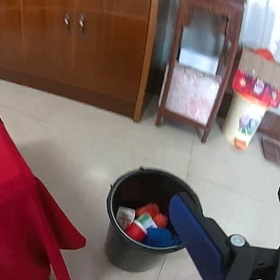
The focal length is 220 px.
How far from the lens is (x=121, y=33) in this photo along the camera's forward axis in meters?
0.961

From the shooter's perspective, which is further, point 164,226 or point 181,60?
point 181,60

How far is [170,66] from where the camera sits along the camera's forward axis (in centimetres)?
102.2

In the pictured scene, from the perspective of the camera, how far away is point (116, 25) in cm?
94.3

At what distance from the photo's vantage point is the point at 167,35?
1.315 m

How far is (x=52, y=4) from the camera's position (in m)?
0.933

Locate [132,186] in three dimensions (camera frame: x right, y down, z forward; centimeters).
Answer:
(-1.8, 12.9, 59.7)

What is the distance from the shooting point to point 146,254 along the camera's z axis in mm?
445

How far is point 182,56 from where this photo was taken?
1157mm

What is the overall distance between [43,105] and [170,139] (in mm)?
749

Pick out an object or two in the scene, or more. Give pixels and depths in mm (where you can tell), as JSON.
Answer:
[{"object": "white bin", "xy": [242, 121], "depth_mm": 1175}, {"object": "black bucket", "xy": [120, 252], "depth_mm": 501}, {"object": "cardboard box", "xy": [260, 78]}, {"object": "long wooden sideboard", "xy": [54, 32], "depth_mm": 1030}, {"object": "wooden stand", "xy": [200, 57], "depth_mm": 1130}]

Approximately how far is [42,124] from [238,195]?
3.407ft

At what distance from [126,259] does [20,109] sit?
100.0 centimetres

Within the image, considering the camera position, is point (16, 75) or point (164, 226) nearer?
point (164, 226)

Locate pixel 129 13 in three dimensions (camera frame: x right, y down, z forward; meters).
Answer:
(-0.014, -0.584, 0.894)

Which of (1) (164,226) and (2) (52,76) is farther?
(2) (52,76)

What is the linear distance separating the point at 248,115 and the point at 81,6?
3.514 ft

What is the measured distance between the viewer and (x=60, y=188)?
75.8 cm
